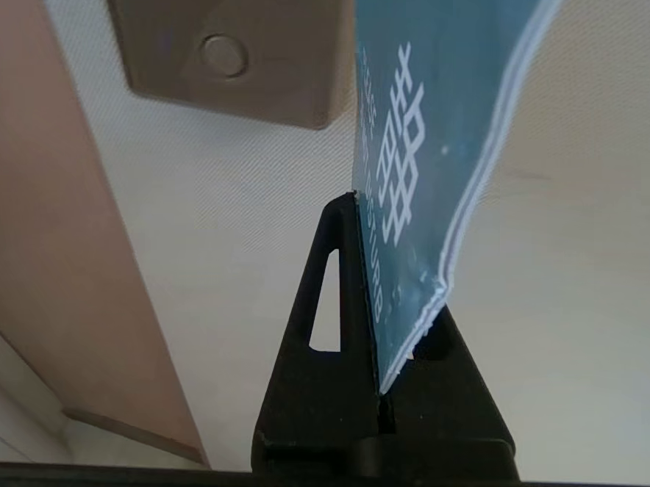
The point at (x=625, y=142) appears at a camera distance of 16.0 cm.
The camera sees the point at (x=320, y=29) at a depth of 13.6 cm.
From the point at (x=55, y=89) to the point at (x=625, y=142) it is 29.8 cm.
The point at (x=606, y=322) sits 23.0 cm from the camera.
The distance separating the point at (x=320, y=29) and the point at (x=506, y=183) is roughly 9.4 cm.
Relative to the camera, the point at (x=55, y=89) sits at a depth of 28.2 cm.
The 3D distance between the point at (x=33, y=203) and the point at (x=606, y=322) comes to 40.7 cm.
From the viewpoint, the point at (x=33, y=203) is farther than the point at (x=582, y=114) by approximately 22.2 cm.
